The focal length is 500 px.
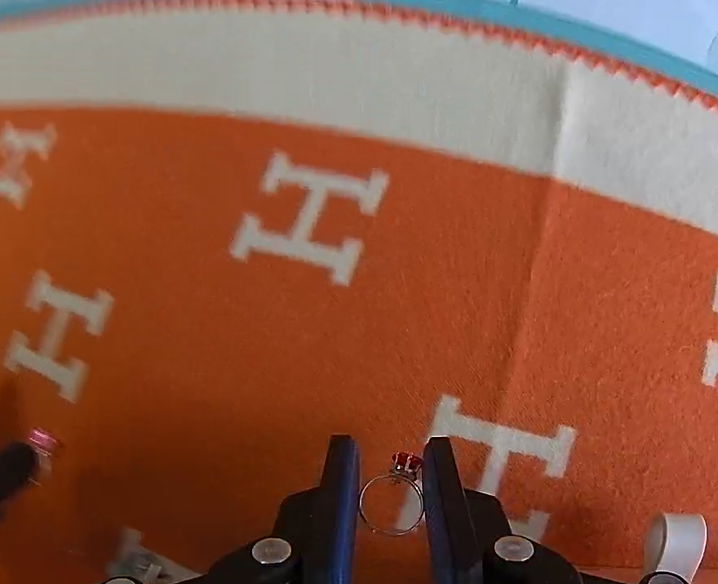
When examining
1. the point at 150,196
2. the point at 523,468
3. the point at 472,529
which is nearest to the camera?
the point at 472,529

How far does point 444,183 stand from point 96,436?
0.554ft

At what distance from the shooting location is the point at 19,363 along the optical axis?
186 mm

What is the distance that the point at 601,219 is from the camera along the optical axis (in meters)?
0.177

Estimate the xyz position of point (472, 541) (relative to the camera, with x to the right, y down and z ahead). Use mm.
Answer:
(20, 45, 81)

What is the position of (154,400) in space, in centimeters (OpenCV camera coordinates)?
(-7.7, 4.0, 17.4)

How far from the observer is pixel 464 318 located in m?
0.171

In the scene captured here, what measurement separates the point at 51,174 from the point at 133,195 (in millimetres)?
62

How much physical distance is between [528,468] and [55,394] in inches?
7.41

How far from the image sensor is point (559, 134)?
0.190 metres

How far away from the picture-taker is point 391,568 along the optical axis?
0.482 feet

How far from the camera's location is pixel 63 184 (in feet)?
0.696

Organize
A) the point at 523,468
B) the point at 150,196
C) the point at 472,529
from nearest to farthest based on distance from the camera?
1. the point at 472,529
2. the point at 523,468
3. the point at 150,196

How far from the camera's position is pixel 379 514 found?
0.153 metres

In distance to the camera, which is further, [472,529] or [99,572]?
[99,572]

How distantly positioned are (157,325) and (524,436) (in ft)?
0.462

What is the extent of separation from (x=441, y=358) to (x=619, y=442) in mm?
71

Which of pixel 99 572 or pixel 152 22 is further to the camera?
pixel 152 22

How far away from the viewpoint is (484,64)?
0.205m

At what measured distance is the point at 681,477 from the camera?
14.5cm

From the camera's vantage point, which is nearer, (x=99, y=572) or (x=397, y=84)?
(x=99, y=572)

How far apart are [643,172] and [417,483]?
155 mm

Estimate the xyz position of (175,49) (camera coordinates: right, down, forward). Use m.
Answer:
(-0.098, -0.130, 0.231)
